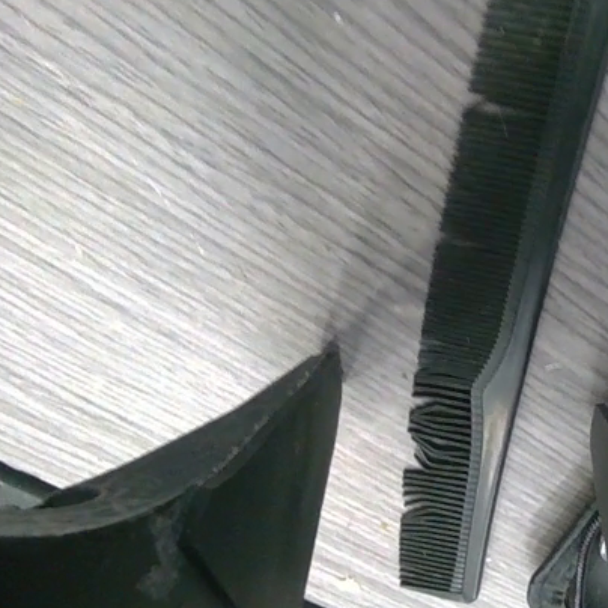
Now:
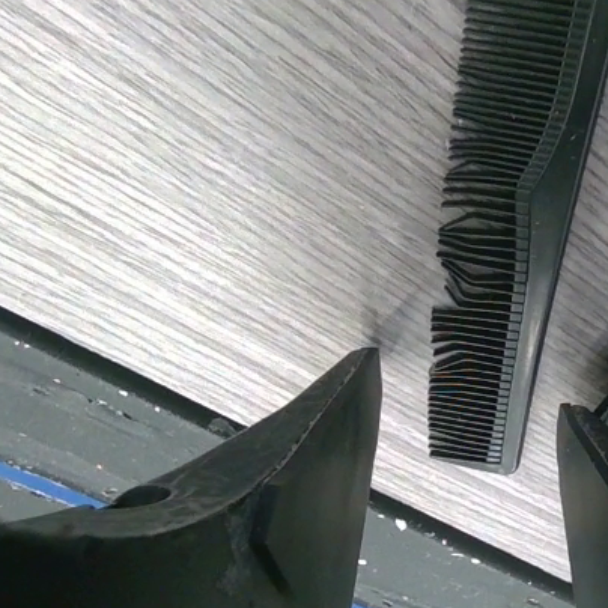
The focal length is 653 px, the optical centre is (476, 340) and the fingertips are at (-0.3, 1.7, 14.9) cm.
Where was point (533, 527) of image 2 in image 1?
out of view
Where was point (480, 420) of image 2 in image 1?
[444, 558]
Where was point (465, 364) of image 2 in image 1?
[429, 513]
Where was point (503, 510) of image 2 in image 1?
out of view
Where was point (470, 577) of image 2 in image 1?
out of view
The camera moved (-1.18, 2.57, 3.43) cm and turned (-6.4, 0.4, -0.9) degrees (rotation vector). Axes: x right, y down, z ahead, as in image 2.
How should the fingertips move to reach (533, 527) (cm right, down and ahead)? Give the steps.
Same point in image 1: out of view, so can't triangulate
Depth ~ 20.3 cm
Right of the camera = (x - centre x) * depth / focal length = (533 - 476) * 20.3 / 653 = 1.8 cm
Down from the camera = (y - centre y) * depth / focal length = (527 - 340) * 20.3 / 653 = 5.8 cm
From the fingertips = (right, down, depth) - fingertips = (1.8, 5.8, 20.3) - (-0.3, 1.7, 14.9) = (2.1, 4.1, 5.4) cm
Is that point where the fingertips would close? no
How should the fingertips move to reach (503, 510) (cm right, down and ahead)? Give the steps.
Same point in image 1: out of view, so can't triangulate
Depth ~ 19.8 cm
Right of the camera = (x - centre x) * depth / focal length = (503 - 476) * 19.8 / 653 = 0.8 cm
Down from the camera = (y - centre y) * depth / focal length = (510 - 340) * 19.8 / 653 = 5.2 cm
From the fingertips = (right, down, depth) - fingertips = (0.8, 5.2, 19.8) - (-0.3, 1.7, 14.9) = (1.1, 3.5, 4.9) cm
Is that point where the fingertips would close? no
